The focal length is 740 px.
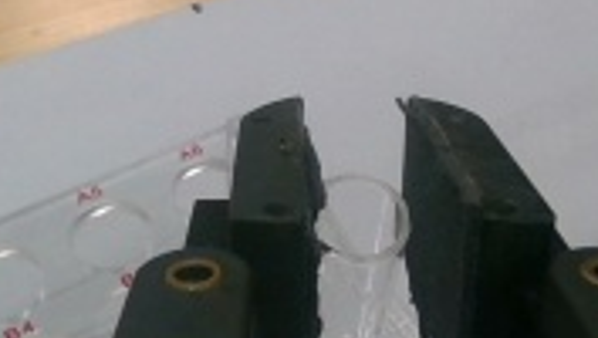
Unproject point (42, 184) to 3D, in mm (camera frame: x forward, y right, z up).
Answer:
(249, -88, -5)

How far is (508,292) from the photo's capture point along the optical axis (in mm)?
81

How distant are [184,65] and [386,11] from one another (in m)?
0.094

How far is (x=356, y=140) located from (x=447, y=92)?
47 mm

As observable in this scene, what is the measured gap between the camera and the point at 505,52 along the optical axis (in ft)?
1.019

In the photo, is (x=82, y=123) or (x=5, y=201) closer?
(x=5, y=201)

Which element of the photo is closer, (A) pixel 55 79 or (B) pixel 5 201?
(B) pixel 5 201

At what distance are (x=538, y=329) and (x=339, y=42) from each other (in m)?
0.238

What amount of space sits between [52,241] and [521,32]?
9.33 inches

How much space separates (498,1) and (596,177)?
0.103 m

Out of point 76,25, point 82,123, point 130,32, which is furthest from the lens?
point 76,25

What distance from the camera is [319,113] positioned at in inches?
11.04

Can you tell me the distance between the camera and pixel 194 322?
0.217 feet

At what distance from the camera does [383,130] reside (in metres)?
0.277

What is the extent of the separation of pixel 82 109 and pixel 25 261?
13.4 cm

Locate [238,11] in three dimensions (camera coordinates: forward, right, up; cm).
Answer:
(31.5, -2.6, 6.8)

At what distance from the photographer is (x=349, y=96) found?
28.7 cm

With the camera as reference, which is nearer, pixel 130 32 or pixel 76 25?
pixel 130 32

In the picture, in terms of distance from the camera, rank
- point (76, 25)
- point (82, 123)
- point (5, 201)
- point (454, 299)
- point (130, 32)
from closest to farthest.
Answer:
point (454, 299), point (5, 201), point (82, 123), point (130, 32), point (76, 25)

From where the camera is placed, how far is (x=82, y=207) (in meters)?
0.157

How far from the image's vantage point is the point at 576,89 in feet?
0.982

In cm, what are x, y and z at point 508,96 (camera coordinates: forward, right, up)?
(29.3, 8.3, 2.9)

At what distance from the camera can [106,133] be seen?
0.871 feet
